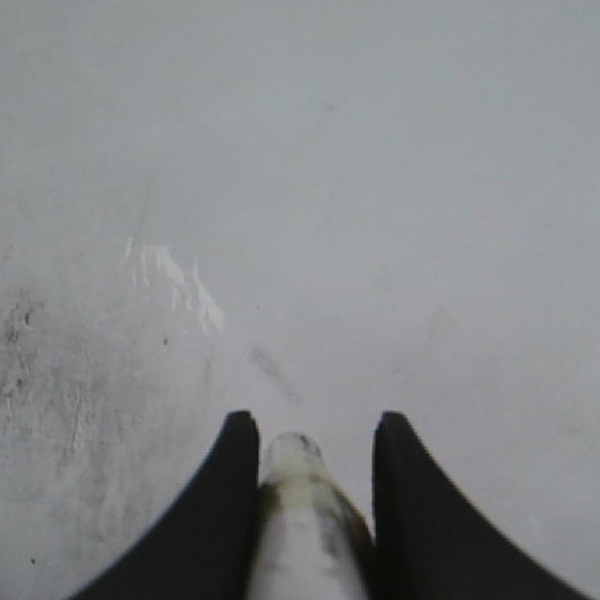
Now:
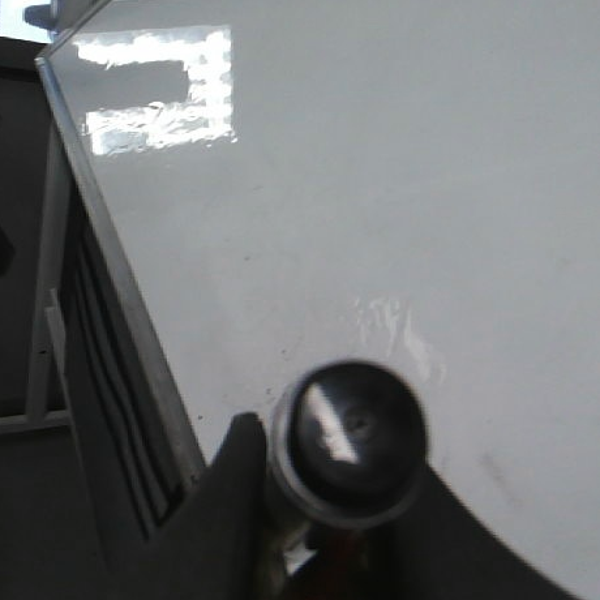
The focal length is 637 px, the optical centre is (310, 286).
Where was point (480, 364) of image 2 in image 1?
[241, 244]
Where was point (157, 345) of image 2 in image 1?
out of view
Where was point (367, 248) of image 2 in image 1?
[87, 125]
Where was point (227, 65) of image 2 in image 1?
out of view
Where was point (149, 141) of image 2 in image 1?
out of view
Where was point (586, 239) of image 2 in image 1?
[345, 85]
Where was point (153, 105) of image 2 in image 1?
out of view
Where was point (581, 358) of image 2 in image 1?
[352, 218]
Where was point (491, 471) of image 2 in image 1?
[265, 365]
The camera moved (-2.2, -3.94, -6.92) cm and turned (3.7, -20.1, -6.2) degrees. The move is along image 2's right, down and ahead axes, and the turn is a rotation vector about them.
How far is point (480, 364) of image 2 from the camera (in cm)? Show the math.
In image 1: (241, 244)
Lens distortion: small
Corrected for the turn = (241, 244) rotated by (-3.7, 20.1, 6.2) degrees = (470, 290)
Disparity in y = 290 − 364 = -74 px
Pixels from centre = 290 − 286 = 4 px
Depth = (focal length × move down − pixels from centre × move ahead) / disparity = (637 × (-3.94) − 4 × (-6.92)) / (-74) = (-2509.78 − (-27.68)) / (-74) = -2482.1 / (-74) = 33.5 cm
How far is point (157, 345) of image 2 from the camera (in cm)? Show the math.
In image 1: out of view, so can't triangulate
Depth ≈ 47.3 cm
